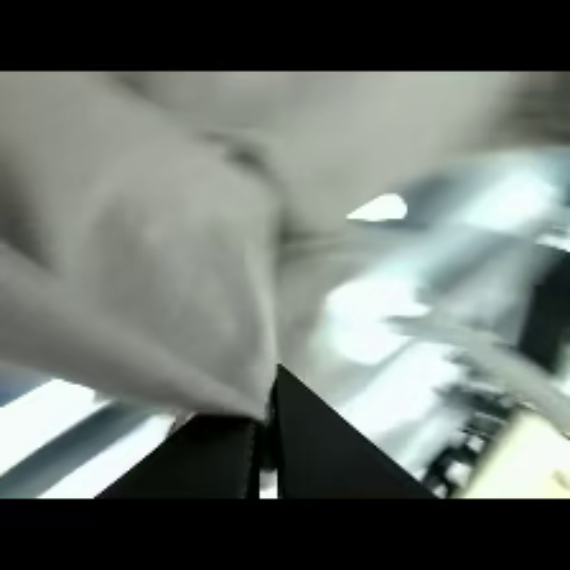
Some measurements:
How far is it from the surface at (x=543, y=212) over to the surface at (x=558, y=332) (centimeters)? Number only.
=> 13.4
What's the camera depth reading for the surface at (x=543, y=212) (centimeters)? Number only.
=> 64.9
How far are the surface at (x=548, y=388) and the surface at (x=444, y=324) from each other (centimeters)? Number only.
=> 10.5
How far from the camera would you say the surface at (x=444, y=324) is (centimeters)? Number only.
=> 51.7
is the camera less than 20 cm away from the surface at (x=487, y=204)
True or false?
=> false
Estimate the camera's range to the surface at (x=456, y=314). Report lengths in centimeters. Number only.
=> 54.8
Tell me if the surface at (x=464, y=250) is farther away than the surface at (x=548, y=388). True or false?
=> true
